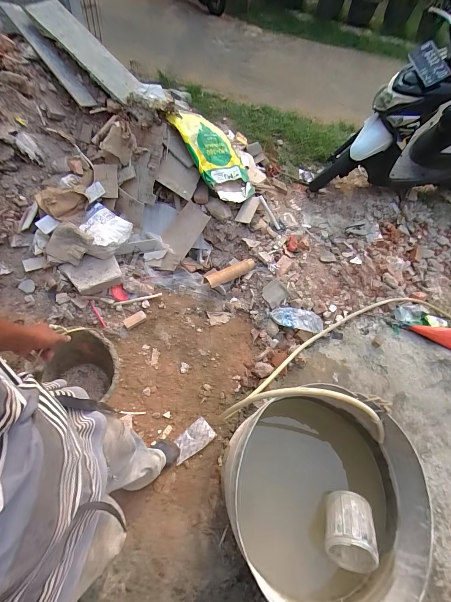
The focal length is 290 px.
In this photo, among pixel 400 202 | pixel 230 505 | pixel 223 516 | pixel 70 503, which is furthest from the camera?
pixel 400 202

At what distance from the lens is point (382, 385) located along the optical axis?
136.5cm

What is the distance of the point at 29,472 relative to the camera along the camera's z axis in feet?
1.029

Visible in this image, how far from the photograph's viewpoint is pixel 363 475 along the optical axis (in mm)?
1152

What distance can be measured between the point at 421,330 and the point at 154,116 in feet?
5.777

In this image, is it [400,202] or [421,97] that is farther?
[400,202]

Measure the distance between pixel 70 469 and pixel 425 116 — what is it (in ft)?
6.854

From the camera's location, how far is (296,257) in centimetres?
168.8

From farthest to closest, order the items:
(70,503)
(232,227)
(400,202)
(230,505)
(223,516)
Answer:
(400,202), (232,227), (223,516), (230,505), (70,503)

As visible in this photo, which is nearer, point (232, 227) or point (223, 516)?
point (223, 516)

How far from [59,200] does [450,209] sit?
8.744ft

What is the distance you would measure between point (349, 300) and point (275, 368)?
61.2 cm

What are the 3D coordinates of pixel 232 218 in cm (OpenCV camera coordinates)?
(4.0, -47.1, 164.1)

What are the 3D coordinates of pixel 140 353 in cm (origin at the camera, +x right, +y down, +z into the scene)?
(-41.7, 25.8, 140.2)

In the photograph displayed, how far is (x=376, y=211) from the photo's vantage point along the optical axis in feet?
6.624

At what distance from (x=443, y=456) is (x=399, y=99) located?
1807mm

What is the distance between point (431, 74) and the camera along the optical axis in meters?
1.476

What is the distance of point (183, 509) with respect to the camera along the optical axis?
42.33 inches

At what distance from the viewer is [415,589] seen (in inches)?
27.75

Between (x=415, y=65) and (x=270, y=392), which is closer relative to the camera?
(x=270, y=392)

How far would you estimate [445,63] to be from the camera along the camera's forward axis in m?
1.481

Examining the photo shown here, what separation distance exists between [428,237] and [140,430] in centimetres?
213.7

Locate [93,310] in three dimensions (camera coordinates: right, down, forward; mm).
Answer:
(-659, 47, 1433)
